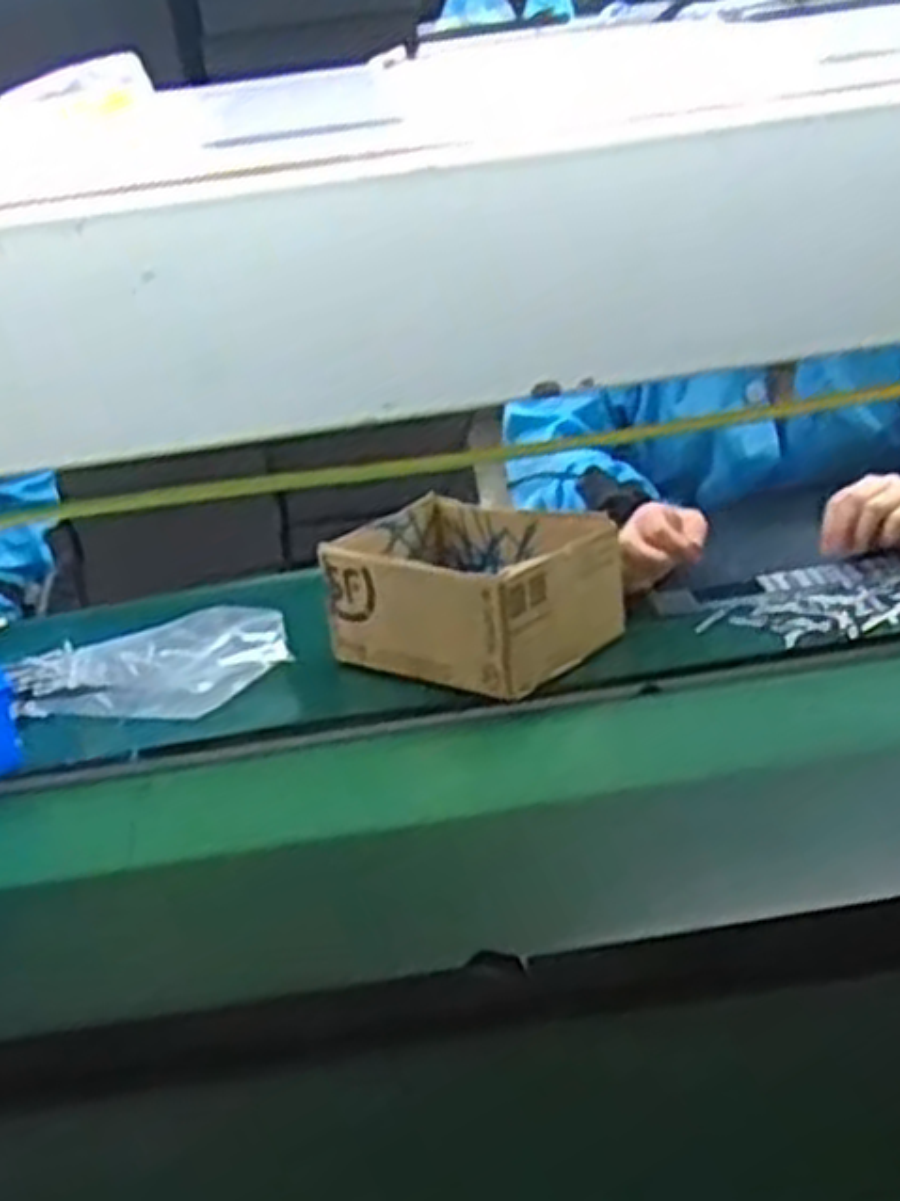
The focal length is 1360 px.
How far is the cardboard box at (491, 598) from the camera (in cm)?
113.7
